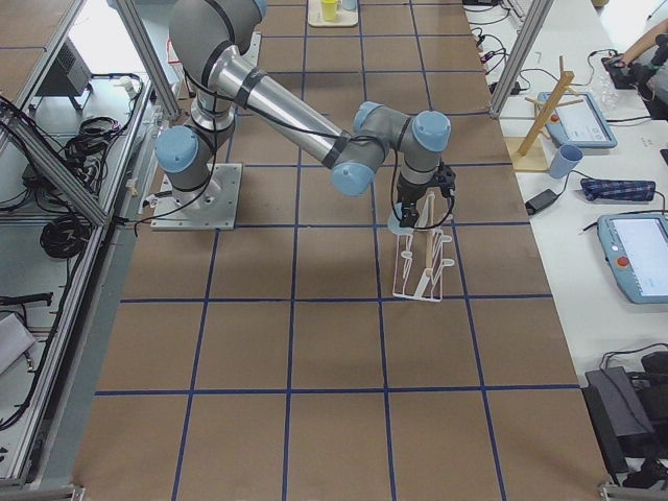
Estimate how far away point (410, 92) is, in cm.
147.4
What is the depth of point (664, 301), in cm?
111.8
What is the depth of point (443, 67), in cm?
155.0
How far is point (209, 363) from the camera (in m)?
0.979
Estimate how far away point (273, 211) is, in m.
1.208
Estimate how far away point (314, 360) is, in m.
0.981
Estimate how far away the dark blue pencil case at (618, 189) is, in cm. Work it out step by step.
Physical size ≈ 23.2 cm
Endpoints: (582, 189), (654, 189)
Size in pixels = 654 - 582 = 72 px
Focal length ≈ 390 px
Depth = focal length · physical size / size in pixels = 390 · 23.2 / 72 = 125.7 cm
